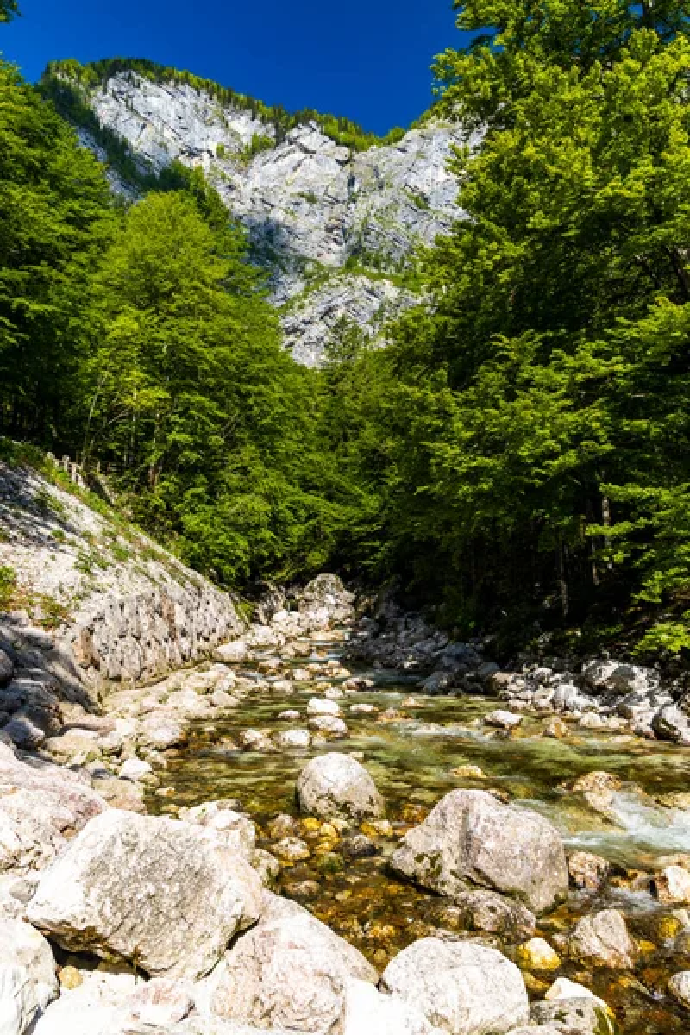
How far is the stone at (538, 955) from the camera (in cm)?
510.2
